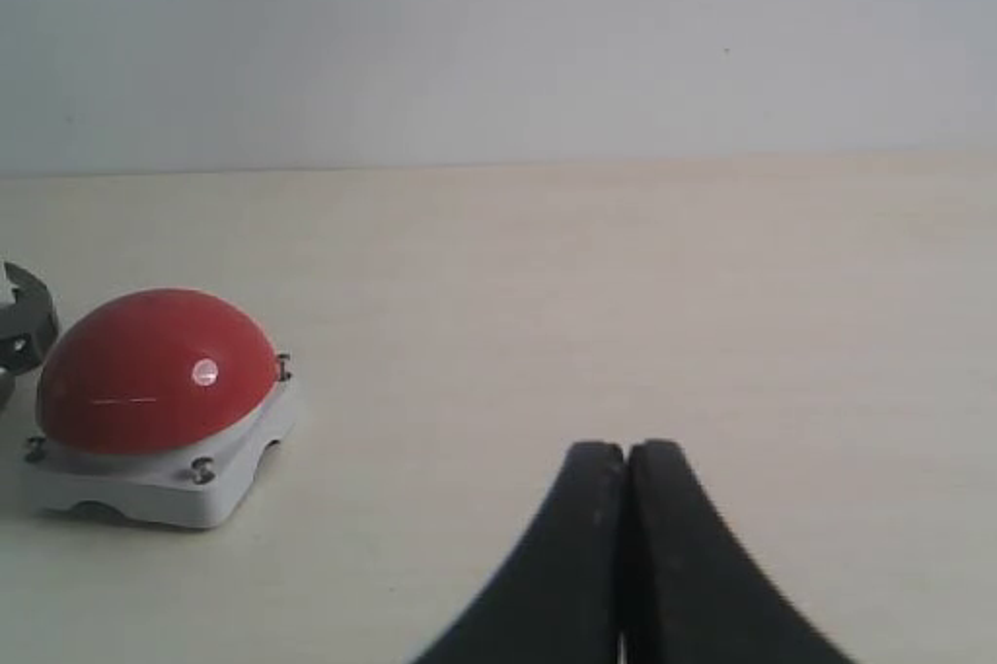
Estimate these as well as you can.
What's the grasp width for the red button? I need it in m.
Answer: 0.104 metres
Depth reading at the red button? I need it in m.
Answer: 0.381 metres
